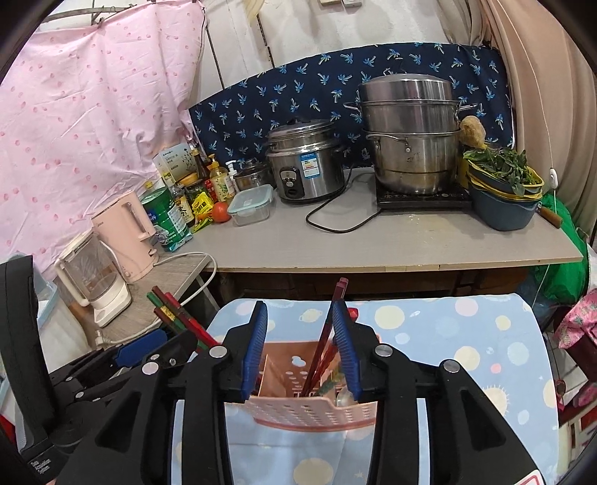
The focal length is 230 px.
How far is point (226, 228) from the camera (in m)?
0.775
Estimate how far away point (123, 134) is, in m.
0.636
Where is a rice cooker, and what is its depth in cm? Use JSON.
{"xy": [303, 154], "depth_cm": 65.8}
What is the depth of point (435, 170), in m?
0.498
